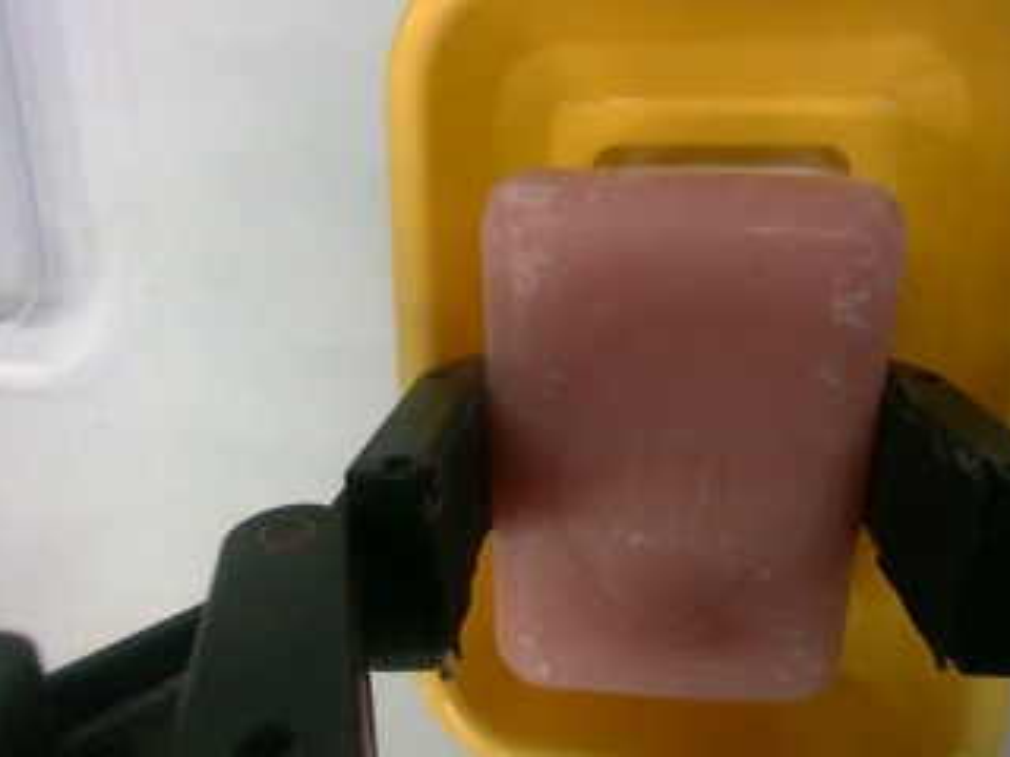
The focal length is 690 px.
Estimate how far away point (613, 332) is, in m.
0.076
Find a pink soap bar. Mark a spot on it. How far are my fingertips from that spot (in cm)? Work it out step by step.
Where the fingertips would meet: at (659, 418), depth ≈ 11.2 cm
Pink soap bar: at (692, 288), depth ≈ 7.4 cm
Ahead = object depth - fingertip depth = 7.4 - 11.2 = -3.8 cm
Right of the fingertips ≈ 0.1 cm
Down from the fingertips ≈ -1.6 cm
Straight-line distance = √(ahead² + right² + down²) = √((-3.8)² + 0.1² + (-1.6)²) = 4.1 cm
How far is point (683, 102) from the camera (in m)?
0.113
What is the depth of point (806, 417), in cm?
7.8
